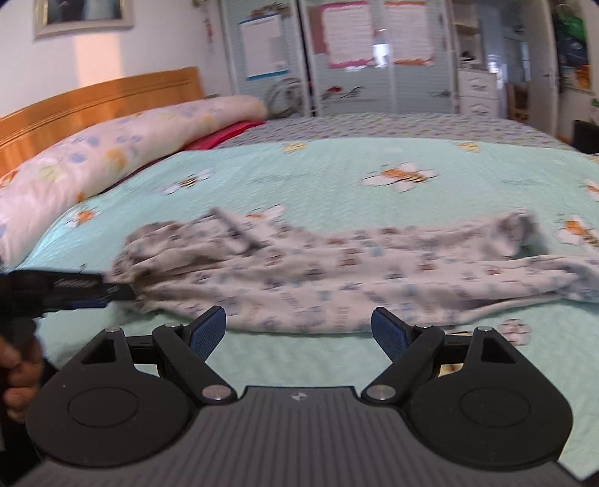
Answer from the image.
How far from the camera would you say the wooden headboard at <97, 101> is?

37.8 inches

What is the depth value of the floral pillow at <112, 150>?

28.1 inches

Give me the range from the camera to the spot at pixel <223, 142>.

51.1 inches

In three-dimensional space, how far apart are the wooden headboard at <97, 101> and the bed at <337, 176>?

49.9 inches

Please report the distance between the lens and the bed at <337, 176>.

22.9 inches

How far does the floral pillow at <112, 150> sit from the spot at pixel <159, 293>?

28.2 inches

